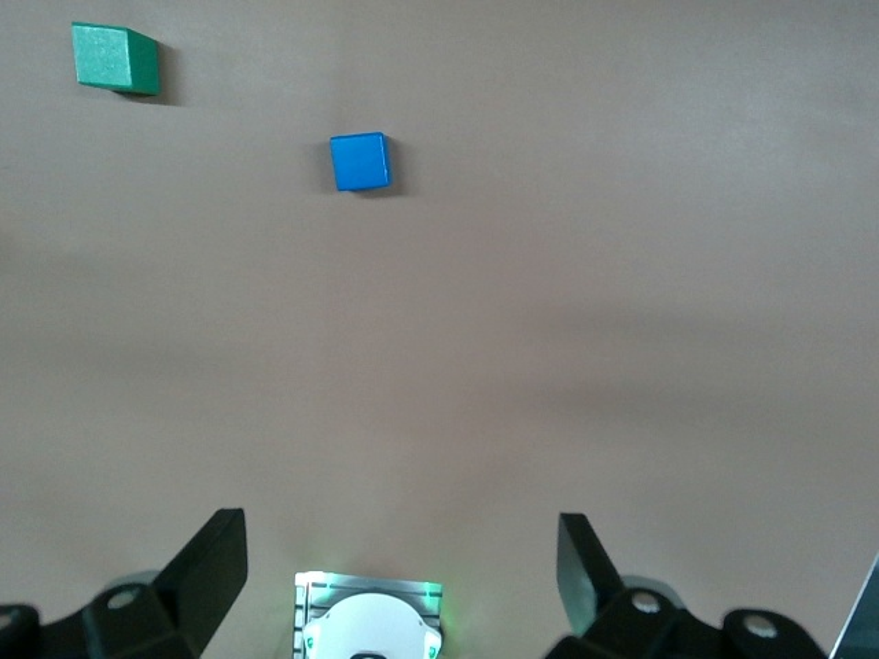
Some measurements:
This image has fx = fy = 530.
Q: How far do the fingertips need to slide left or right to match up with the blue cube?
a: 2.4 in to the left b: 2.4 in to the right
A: a
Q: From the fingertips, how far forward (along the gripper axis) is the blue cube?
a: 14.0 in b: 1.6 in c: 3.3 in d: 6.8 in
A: a
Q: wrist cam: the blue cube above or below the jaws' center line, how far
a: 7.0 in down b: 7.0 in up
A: b
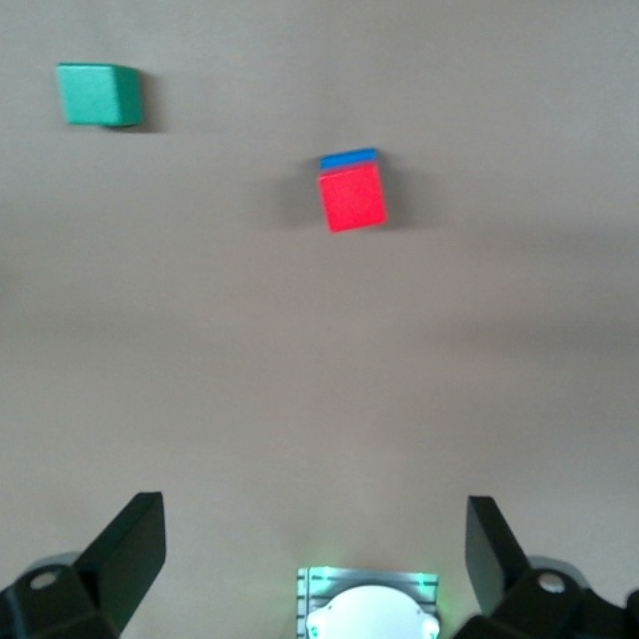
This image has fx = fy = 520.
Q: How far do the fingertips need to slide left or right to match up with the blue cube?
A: 0.3 in to the right
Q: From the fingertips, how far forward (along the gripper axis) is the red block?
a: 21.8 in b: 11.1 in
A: b
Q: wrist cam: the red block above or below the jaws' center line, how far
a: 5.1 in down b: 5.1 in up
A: b
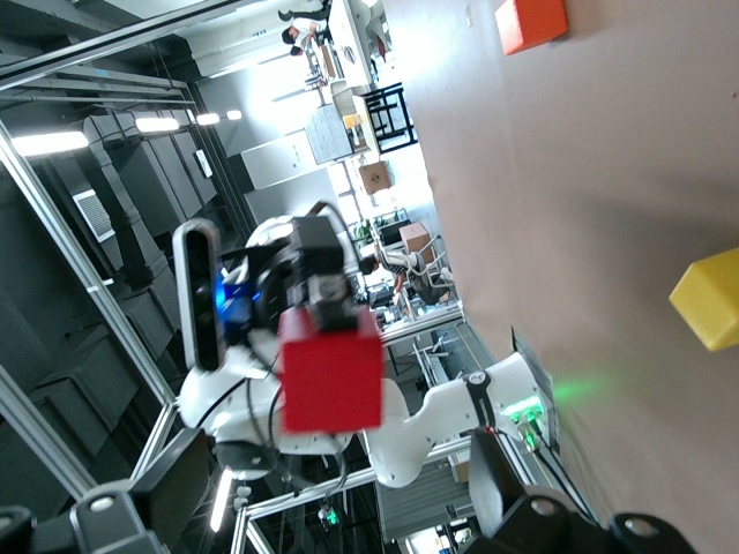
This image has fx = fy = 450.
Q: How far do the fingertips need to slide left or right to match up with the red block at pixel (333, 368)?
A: 0.4 in to the left
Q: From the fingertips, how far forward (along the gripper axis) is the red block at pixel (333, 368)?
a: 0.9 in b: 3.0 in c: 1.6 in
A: b
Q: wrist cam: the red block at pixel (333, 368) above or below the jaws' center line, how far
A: 0.1 in up
